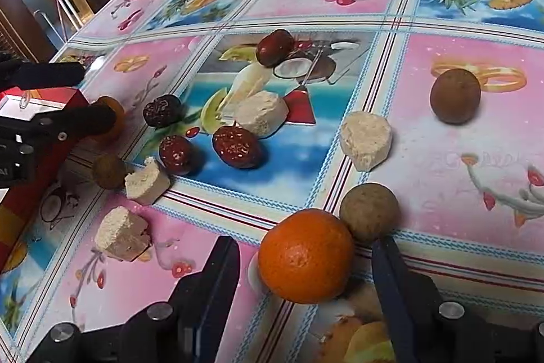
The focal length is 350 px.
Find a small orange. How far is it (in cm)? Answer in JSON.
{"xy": [304, 260], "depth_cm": 10.3}
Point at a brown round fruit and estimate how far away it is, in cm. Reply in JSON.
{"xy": [454, 100], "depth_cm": 14.1}
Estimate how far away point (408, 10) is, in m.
0.22
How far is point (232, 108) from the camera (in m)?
0.20
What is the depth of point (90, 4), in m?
1.69
